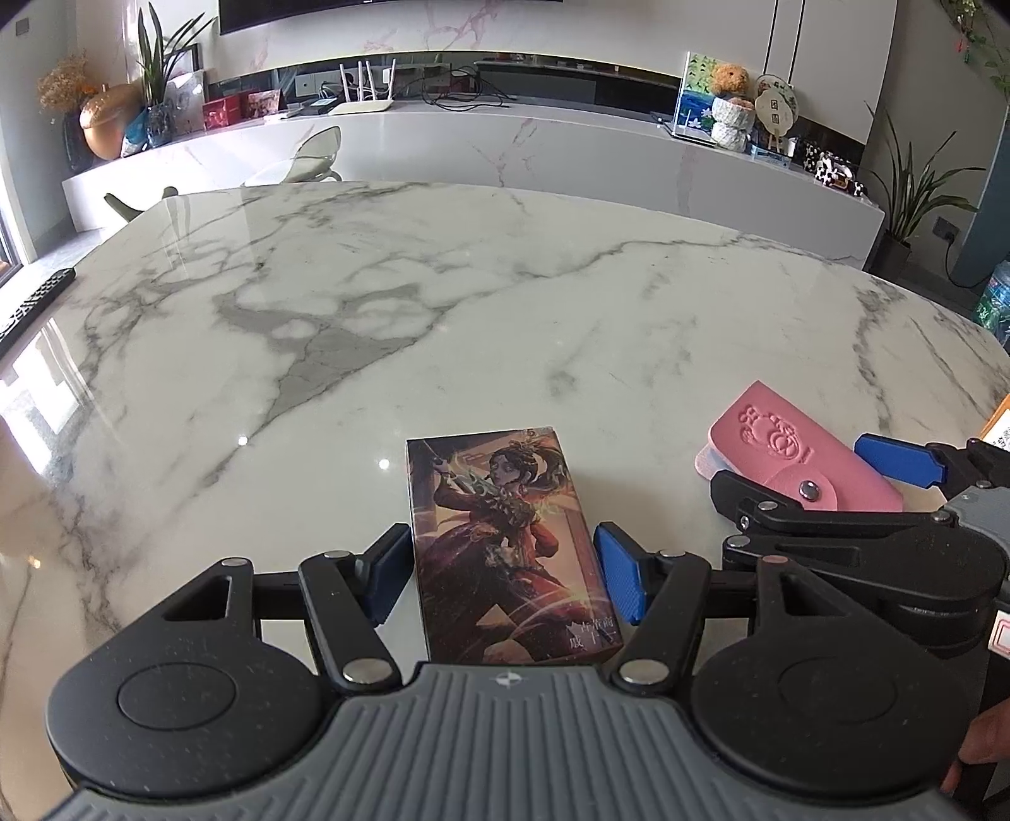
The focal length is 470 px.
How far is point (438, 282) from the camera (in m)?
0.289
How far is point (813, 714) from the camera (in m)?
0.043
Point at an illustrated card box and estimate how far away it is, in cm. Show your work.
Position in the image: (510, 580)
Edges: (416, 559), (591, 542)
Span in pixels = sqrt((591 - 416)^2 + (559 - 542)^2) = 176 px
True span ≈ 5.2 cm
Depth = focal length * true span / span in pixels = 470 * 5.2 / 176 = 13.9 cm
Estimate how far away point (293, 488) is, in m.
0.180
